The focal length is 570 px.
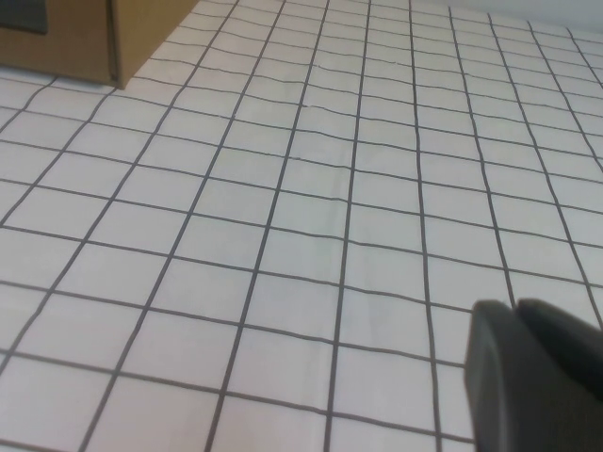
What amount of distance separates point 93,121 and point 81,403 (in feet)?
0.752

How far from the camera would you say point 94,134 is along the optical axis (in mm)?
392

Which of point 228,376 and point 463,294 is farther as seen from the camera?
point 463,294

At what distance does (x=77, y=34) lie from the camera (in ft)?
1.351

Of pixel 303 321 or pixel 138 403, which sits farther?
pixel 303 321

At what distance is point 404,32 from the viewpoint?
599mm

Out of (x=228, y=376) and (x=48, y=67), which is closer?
(x=228, y=376)

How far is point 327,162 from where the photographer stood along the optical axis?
15.71 inches

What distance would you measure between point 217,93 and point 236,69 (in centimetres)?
4.9

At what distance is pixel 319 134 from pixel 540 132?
0.186m

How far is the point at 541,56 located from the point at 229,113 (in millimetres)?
353

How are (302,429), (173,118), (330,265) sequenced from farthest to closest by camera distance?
1. (173,118)
2. (330,265)
3. (302,429)

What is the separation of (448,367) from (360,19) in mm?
448

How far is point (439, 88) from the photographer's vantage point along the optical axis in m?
0.508

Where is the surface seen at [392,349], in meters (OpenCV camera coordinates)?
(0.048, 0.058, 0.280)

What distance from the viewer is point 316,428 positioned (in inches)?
9.56

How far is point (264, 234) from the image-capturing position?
1.093 ft

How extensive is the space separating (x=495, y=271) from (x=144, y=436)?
0.212m

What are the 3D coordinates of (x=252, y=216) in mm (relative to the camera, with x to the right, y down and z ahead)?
(-25, -10, 346)

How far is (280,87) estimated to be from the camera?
0.477 metres

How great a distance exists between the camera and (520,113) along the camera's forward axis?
1.605 feet

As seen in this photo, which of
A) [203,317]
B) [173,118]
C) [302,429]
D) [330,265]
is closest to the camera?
[302,429]

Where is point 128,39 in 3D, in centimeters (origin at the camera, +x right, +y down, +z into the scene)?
(-12.3, -14.4, 42.7)
